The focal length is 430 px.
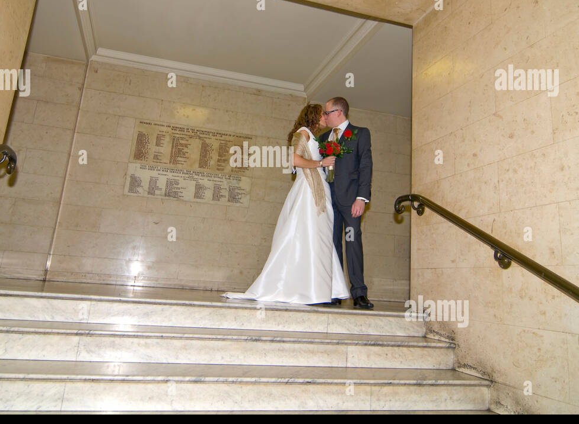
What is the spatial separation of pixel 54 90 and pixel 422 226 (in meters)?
6.00

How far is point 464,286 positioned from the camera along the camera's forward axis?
3469 mm

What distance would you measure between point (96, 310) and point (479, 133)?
3181 millimetres

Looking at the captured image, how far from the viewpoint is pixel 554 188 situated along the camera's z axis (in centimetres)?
280

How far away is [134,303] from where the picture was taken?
297cm

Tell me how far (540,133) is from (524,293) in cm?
106

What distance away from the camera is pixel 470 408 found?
2.92m

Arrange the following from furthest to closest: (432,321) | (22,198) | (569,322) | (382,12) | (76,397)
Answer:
(22,198) > (382,12) > (432,321) > (569,322) > (76,397)

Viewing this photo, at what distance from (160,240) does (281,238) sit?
332 centimetres

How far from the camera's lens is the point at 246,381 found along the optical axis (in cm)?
246

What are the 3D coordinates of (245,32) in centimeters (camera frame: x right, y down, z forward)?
(-65, -263, 610)

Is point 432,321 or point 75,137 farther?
point 75,137

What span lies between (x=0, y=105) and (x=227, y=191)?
4261mm

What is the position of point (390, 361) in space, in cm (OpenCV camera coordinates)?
(69, 103, 310)

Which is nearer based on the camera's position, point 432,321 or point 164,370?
point 164,370

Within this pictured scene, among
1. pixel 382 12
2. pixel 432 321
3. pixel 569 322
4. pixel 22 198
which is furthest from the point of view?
pixel 22 198

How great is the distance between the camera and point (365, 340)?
10.3 ft

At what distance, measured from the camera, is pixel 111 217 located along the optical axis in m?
6.62

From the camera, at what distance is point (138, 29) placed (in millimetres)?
6130

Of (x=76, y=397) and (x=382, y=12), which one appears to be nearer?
(x=76, y=397)

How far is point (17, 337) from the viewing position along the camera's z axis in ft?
8.02

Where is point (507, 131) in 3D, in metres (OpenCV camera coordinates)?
(1.59, -0.60, 3.23)
